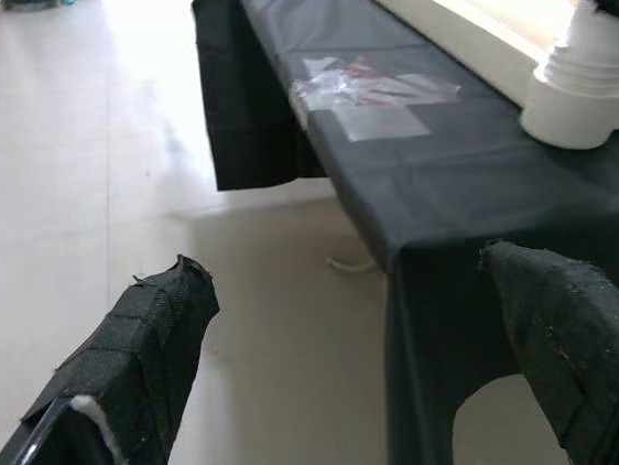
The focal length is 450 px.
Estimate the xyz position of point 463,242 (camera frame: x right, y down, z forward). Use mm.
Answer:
(73, 5, 207)

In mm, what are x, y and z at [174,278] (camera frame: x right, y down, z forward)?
(-27, 9, 90)

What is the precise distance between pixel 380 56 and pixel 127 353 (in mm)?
390

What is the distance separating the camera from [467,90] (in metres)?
0.345

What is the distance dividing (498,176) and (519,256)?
17.0 centimetres

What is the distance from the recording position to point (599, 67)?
24.5 centimetres

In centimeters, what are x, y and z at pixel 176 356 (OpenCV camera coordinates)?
(-2.4, 2.3, 8.4)

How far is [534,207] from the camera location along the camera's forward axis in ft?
0.732

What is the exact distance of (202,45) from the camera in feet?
2.982

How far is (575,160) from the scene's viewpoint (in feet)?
0.856

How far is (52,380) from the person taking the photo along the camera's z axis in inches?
2.62

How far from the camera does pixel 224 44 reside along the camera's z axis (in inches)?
34.97

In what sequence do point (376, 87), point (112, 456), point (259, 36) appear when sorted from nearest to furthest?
point (112, 456) < point (376, 87) < point (259, 36)

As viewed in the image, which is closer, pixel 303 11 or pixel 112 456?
pixel 112 456

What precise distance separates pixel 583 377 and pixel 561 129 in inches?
9.62

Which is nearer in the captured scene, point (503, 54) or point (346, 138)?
point (346, 138)

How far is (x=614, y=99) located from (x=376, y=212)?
0.160 meters

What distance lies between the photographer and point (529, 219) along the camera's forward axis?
8.54 inches

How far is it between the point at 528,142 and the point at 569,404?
9.60 inches

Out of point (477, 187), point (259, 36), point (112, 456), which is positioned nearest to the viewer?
point (112, 456)

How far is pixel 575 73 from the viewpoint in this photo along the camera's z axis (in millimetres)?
252

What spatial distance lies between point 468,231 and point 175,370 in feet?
0.534

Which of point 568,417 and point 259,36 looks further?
point 259,36
